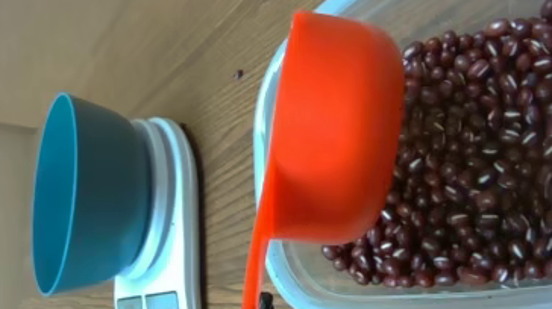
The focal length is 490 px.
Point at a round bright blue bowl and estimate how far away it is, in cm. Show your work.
Pixel: (93, 179)
Edge pixels: (82, 286), (100, 107)
Span in pixels = √((100 − 82)² + (286 − 107)²) = 180 px
Actual span ≈ 13.9 cm
Depth = focal length × actual span / span in pixels = 490 × 13.9 / 180 = 37.8 cm
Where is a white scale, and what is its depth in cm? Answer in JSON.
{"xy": [158, 285], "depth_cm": 40.6}
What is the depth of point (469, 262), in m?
0.167
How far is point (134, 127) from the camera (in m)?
0.403
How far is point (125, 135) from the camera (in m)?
0.382
